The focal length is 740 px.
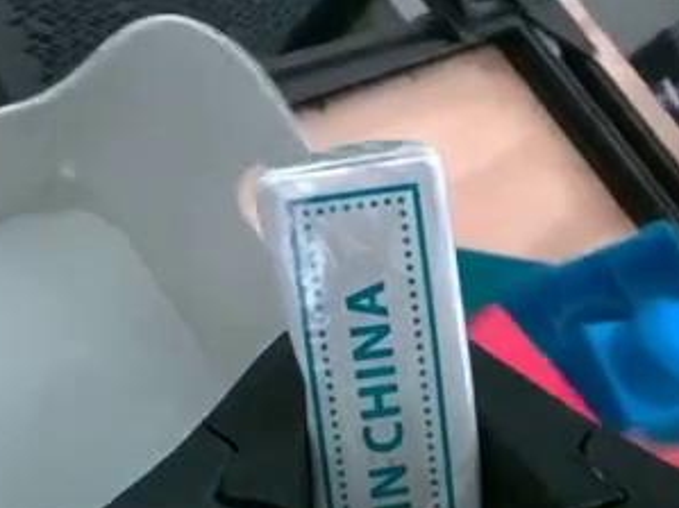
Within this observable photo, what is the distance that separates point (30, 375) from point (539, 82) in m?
0.367

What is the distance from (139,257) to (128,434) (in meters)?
0.055

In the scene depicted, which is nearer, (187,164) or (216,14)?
(187,164)

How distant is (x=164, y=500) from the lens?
0.062m

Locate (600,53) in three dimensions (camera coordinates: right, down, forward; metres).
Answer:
(0.181, -0.141, 0.518)

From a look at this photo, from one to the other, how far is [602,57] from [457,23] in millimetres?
164

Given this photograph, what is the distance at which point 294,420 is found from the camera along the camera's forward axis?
0.077 metres

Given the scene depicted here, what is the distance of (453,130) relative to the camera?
388mm

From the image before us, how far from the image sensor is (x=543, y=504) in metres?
0.064

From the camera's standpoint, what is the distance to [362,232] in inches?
2.81

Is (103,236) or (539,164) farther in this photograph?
(539,164)

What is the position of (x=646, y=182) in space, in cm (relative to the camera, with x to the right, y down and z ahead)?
(18.5, -4.4, 45.5)

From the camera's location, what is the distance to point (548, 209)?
40.6 centimetres

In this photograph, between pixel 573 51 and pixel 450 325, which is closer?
pixel 450 325

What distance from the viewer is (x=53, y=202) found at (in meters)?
0.212

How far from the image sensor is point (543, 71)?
0.460 m

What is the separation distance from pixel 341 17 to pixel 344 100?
0.116 meters
